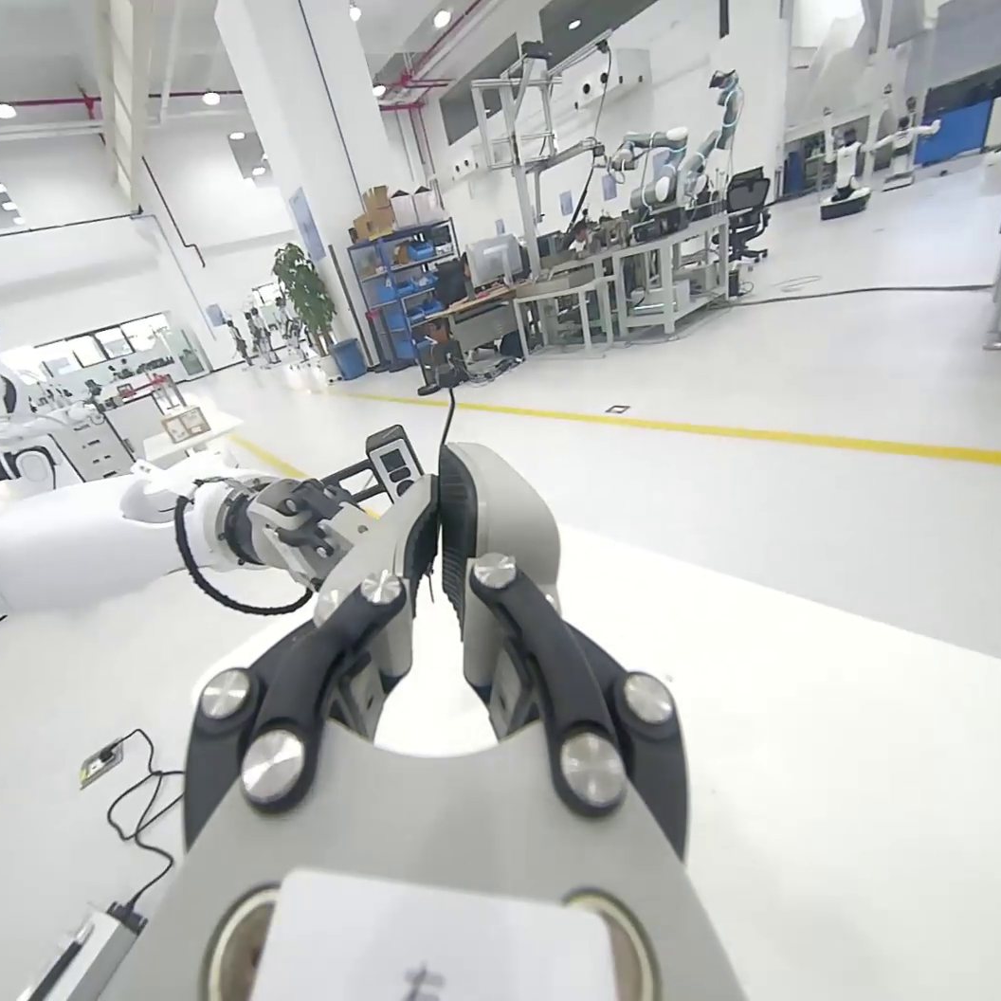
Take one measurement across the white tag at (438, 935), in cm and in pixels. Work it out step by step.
Physical span ≈ 3.7 cm
Endpoints: (268, 935), (608, 935)
Span in pixels = 608 − 268 = 340 px
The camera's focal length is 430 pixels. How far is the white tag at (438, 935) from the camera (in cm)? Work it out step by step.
Depth = focal length × physical span ÷ span in pixels = 430 × 3.7 ÷ 340 = 4.7 cm
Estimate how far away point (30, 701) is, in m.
1.790
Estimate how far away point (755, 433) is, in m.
2.040
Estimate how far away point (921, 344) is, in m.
2.270
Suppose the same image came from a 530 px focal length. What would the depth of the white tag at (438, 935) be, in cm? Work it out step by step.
Depth = focal length × physical span ÷ span in pixels = 530 × 3.7 ÷ 340 = 5.8 cm
